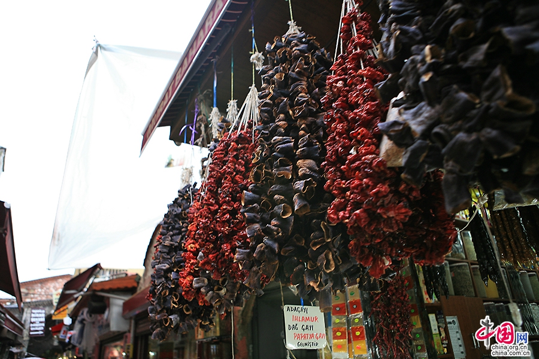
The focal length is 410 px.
Compute the depth of the dried red pepper string at column 369, row 173 in camera coordinates. Use m. Number only.

1.17

What's the camera's distance to the dried eggplant string at column 293, row 178 (m)? Number only.

1.43

Which is closer to the camera if you compare the point at column 467, row 128 and the point at column 317, row 207?

point at column 467, row 128

How far from the camera would you say the point at column 512, row 138 is (m)? Number only.

0.96

Estimate the camera's range to the point at column 303, row 207. Use m. Number only.

1.33

